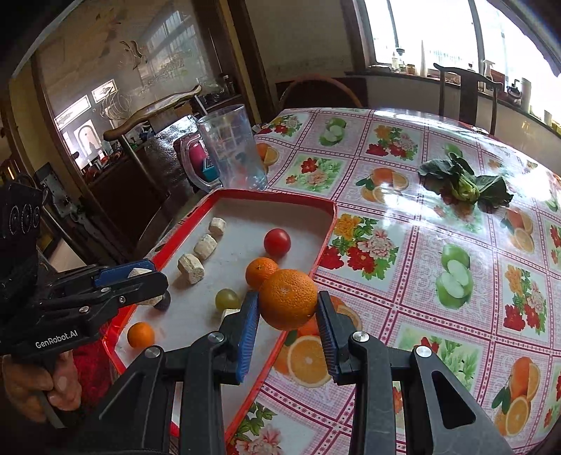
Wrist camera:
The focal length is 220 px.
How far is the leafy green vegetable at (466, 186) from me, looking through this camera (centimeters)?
22.3 centimeters
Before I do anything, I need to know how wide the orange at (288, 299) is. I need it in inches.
1.2 inches
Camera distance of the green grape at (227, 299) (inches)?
8.0 inches
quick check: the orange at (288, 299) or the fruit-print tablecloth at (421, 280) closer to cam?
the orange
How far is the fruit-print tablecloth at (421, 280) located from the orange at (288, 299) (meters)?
0.165 meters
